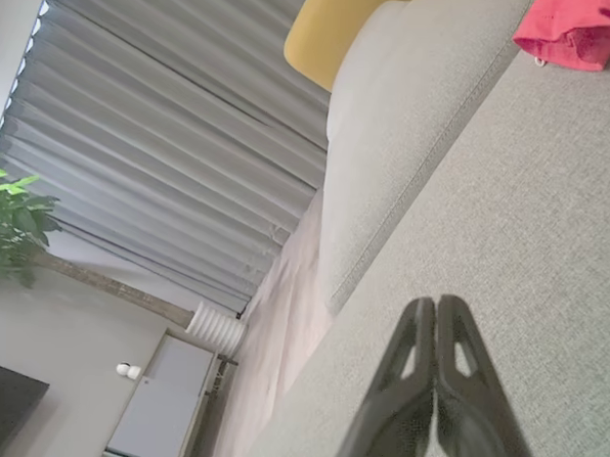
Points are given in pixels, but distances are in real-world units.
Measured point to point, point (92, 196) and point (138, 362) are 1.4 m apart.
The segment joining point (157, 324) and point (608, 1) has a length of 4.0 m.
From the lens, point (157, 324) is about 3.9 m away.
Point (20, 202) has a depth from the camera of 3.6 m.
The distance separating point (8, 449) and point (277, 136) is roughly 2.5 m.
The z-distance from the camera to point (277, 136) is 4.0 m.
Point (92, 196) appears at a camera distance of 4.3 m.
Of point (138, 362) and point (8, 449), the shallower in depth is point (8, 449).
